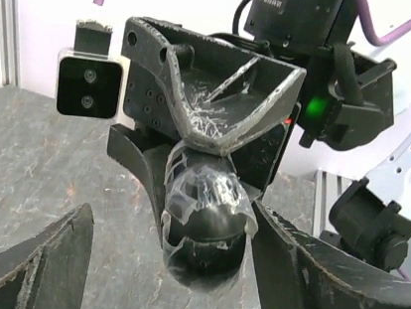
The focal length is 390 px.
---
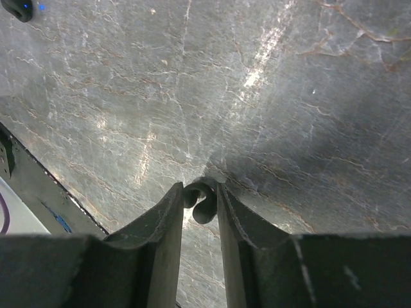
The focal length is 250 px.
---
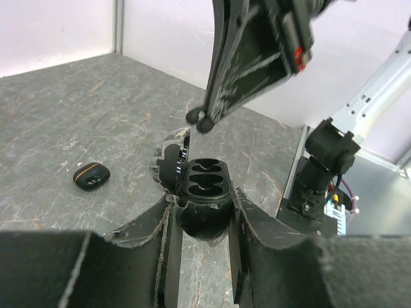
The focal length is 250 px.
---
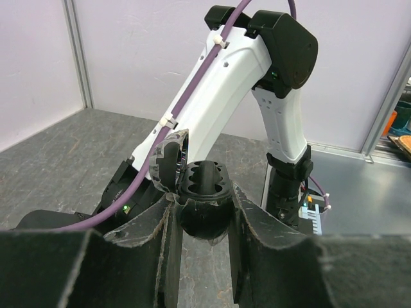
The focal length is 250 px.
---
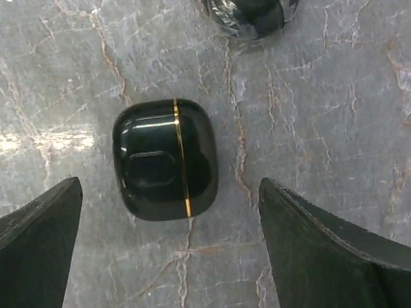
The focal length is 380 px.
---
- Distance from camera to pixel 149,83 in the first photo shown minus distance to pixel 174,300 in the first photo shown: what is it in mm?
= -227
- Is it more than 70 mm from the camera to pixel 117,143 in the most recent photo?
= Yep.
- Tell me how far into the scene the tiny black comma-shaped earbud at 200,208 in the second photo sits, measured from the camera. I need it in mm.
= 152
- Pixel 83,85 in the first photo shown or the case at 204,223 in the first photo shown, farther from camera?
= pixel 83,85 in the first photo shown
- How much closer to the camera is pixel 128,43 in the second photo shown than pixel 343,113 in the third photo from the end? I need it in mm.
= 297
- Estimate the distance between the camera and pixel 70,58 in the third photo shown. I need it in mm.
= 774
